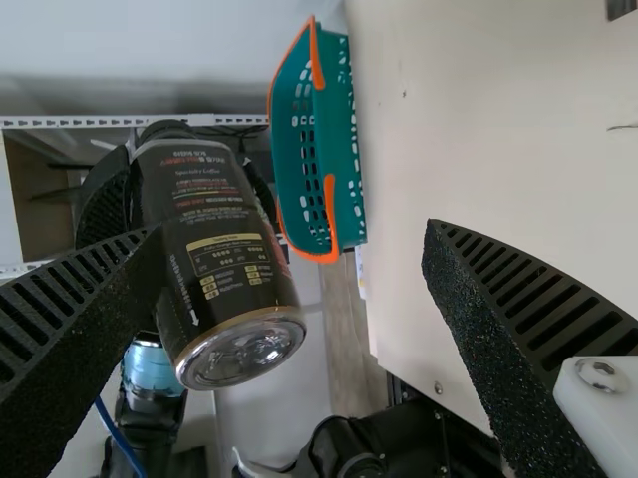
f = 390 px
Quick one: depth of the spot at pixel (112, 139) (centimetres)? 114.8 centimetres from the camera.
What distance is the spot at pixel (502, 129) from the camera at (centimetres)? Depth: 34.2 centimetres.
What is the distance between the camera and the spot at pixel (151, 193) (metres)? Roughly 0.190 metres from the viewpoint.
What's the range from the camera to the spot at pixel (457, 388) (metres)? Roughly 0.442 metres.
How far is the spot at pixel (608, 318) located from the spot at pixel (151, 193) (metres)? About 0.184 metres, straight-line.
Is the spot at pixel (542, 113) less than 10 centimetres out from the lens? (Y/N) N
